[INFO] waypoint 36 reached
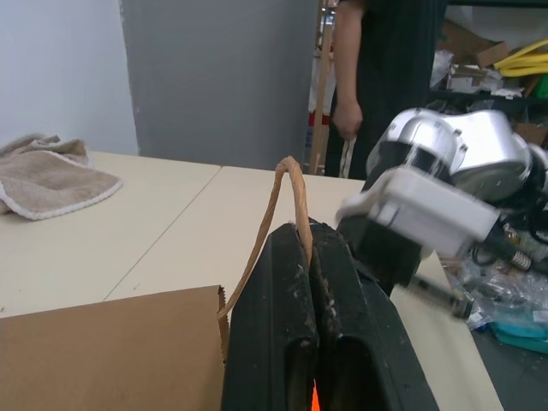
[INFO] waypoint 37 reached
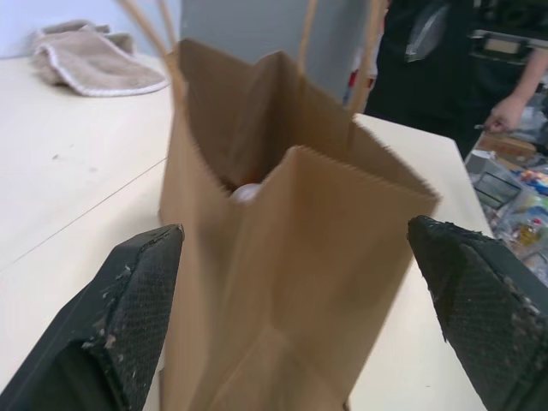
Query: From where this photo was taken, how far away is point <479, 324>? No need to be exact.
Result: 69 millimetres
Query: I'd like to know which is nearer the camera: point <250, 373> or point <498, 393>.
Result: point <498, 393>
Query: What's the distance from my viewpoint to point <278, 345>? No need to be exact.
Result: 193 millimetres
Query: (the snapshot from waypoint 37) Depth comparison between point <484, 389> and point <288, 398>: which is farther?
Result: point <288, 398>
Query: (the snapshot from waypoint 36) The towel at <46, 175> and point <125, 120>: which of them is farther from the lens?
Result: point <125, 120>
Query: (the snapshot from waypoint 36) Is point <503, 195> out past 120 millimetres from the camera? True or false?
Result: true
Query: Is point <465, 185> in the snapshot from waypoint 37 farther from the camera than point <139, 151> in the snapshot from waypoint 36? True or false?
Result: false
